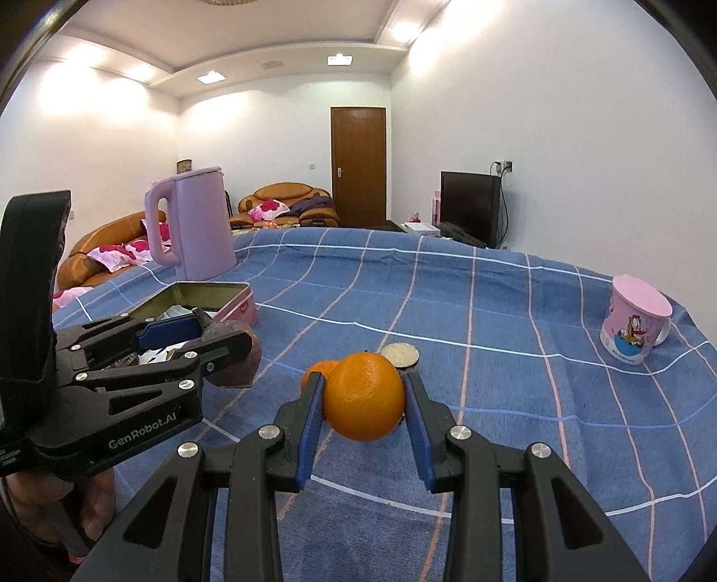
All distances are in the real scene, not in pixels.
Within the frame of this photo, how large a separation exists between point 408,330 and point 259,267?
13.00 inches

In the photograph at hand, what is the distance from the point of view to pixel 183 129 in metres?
3.122

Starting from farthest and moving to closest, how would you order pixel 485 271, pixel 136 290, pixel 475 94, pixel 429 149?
pixel 429 149 → pixel 475 94 → pixel 136 290 → pixel 485 271

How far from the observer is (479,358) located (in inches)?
10.15

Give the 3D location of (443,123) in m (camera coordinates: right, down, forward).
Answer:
(0.768, -1.738, 2.078)

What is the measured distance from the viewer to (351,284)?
423 mm

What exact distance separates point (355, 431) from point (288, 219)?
337.0 cm

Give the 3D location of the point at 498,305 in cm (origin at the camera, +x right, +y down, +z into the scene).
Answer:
(19.2, -0.4, 35.2)

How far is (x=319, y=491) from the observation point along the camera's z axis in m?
0.143

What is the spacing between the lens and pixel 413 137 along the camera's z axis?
2881 mm

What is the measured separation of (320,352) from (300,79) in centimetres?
478.0

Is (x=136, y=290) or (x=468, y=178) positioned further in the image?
(x=468, y=178)

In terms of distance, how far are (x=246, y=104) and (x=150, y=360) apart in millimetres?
4717

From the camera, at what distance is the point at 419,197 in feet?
10.028

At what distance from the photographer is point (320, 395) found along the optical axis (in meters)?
0.103

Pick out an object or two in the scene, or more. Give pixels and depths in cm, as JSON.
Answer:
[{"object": "orange", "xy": [363, 395], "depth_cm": 10.2}]

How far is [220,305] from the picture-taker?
1.081 ft

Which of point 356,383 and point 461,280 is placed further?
point 461,280
